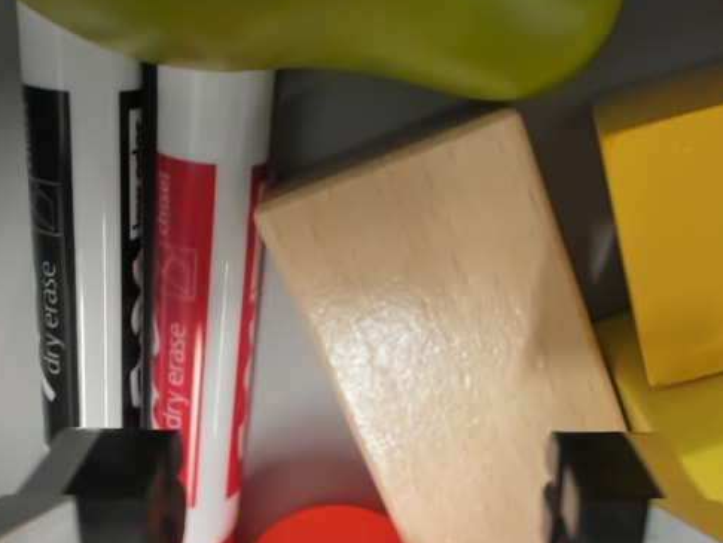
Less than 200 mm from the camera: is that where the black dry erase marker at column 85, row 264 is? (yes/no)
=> Yes
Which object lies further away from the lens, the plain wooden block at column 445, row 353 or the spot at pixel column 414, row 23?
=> The plain wooden block at column 445, row 353
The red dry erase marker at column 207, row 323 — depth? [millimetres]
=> About 131 mm
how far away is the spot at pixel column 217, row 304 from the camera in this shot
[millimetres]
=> About 131 mm
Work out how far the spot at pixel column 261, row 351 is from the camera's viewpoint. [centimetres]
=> About 15 cm
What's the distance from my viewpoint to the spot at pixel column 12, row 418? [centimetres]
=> About 16 cm
